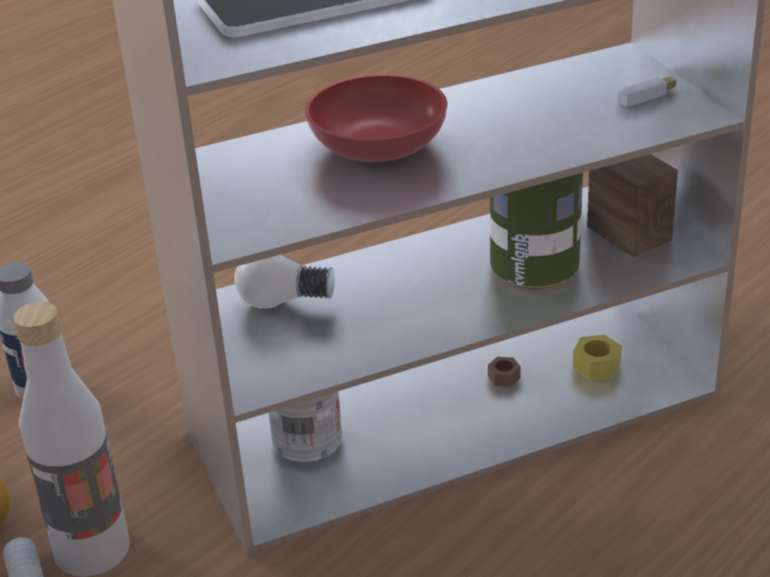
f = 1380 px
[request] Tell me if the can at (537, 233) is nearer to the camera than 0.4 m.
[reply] no
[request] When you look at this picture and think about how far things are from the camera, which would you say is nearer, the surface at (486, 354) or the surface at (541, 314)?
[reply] surface at (541, 314)
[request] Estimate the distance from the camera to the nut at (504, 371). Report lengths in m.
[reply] 1.223
